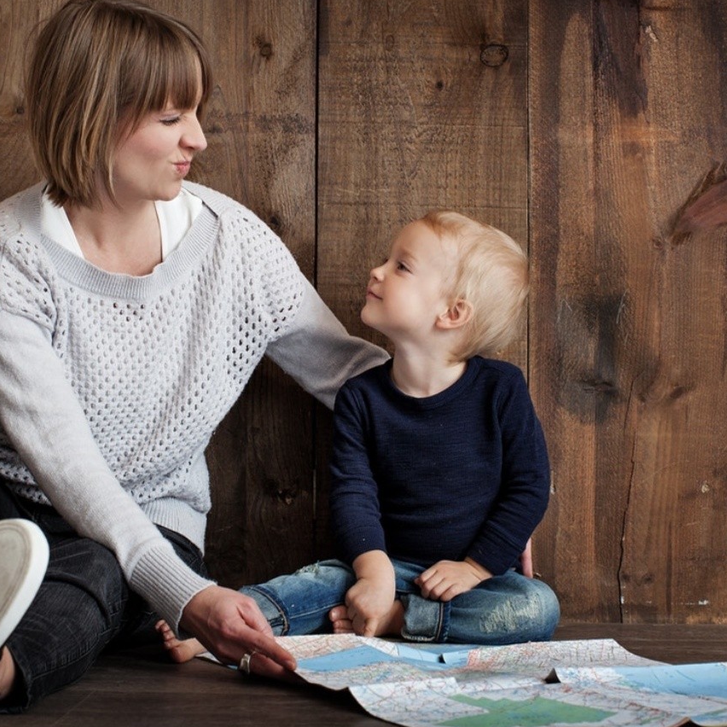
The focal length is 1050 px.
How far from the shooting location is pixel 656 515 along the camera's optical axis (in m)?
1.70

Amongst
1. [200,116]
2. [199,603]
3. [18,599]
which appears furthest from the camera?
[200,116]

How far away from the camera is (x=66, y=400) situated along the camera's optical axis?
54.0 inches

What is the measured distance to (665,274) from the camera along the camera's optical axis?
1703mm

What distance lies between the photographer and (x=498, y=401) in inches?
62.2

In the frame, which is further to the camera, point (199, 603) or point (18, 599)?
point (199, 603)

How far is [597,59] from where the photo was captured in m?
1.70

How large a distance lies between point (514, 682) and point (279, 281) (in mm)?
698

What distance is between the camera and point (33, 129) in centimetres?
144

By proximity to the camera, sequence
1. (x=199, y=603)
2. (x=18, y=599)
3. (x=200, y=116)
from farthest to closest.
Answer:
(x=200, y=116) → (x=199, y=603) → (x=18, y=599)

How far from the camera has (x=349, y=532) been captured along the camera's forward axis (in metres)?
1.53

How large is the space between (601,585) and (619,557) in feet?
0.18

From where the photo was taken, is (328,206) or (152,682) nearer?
(152,682)

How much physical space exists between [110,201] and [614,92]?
83 cm

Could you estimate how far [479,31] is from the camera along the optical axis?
170 cm

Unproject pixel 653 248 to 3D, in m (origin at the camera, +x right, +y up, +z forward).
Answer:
(0.47, 0.19, 1.70)

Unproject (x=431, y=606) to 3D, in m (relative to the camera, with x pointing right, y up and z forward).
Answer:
(0.10, -0.34, 1.48)

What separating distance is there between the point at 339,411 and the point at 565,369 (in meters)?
0.39

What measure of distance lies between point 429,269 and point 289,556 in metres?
0.54

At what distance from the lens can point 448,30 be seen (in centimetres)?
170

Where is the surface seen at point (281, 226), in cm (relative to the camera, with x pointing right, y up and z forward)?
(-14, 23, 172)

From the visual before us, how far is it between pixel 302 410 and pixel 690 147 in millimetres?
765
